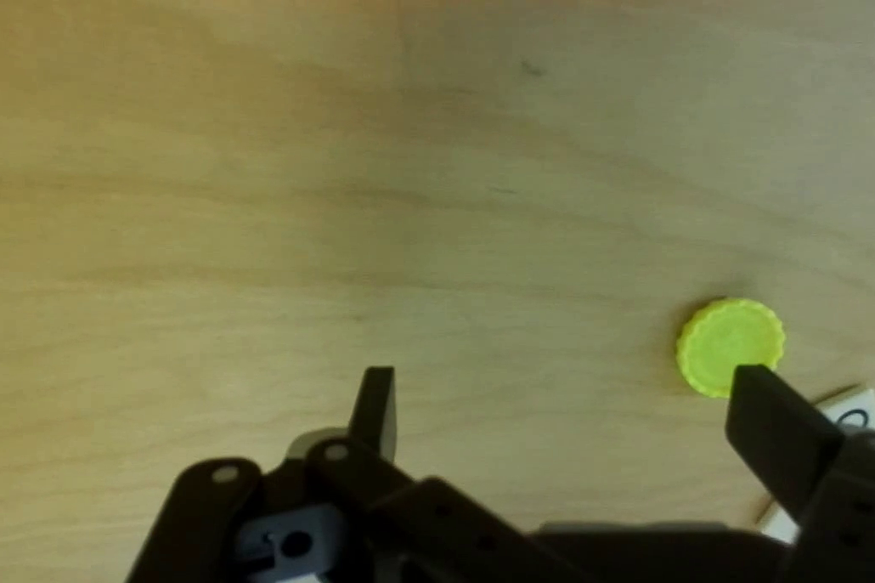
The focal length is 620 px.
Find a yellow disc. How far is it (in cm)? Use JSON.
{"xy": [733, 334], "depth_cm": 18.2}
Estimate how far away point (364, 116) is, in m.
0.152
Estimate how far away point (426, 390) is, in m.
0.182
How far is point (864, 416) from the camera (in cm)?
20.1
